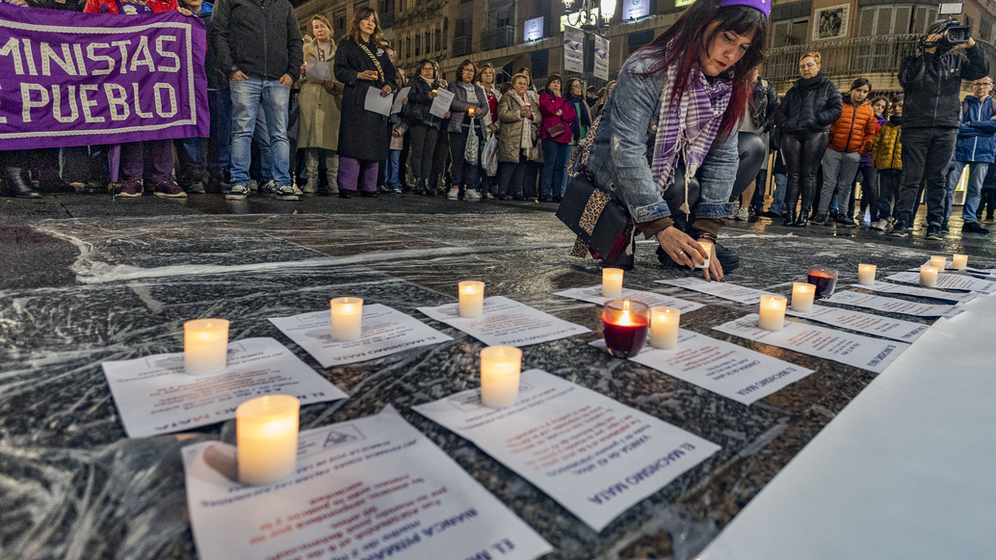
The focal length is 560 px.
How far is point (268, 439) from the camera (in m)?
0.696
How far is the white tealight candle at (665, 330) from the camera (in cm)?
136.3
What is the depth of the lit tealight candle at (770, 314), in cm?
158.6
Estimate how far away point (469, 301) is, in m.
1.565
